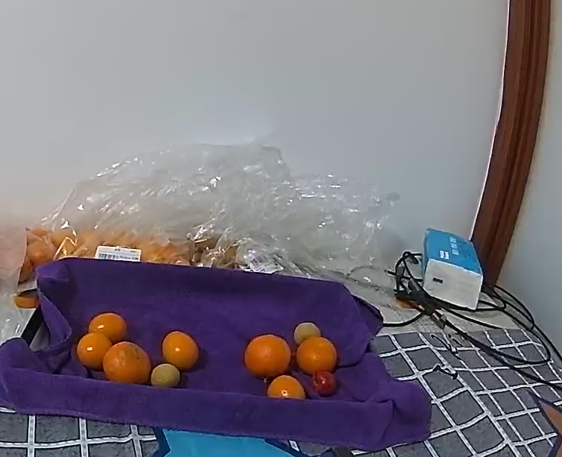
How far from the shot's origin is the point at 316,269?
1.931 feet

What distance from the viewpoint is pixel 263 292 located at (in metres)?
0.518

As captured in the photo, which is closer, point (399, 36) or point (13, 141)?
point (13, 141)

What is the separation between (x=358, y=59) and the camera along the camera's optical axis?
0.635m

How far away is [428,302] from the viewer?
23.49 inches

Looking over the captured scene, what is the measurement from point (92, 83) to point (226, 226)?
254 millimetres

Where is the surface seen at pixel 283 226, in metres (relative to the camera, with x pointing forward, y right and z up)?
(0.603, 0.004, 0.003)

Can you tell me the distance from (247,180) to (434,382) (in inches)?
13.67

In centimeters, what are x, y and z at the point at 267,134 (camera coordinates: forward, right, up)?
(63.6, -1.5, 13.1)

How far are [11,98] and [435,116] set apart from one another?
62.0 centimetres

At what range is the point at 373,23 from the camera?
62.1 centimetres

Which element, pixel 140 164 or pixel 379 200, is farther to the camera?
pixel 379 200

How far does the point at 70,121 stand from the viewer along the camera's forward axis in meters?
0.543

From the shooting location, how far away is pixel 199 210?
590 mm

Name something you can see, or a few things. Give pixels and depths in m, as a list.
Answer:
- white-and-blue box (450, 267): 0.619 m
- purple towel (215, 300): 0.505 m

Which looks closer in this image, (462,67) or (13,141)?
(13,141)

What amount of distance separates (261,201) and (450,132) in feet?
1.180

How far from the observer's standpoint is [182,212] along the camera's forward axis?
1.911 ft
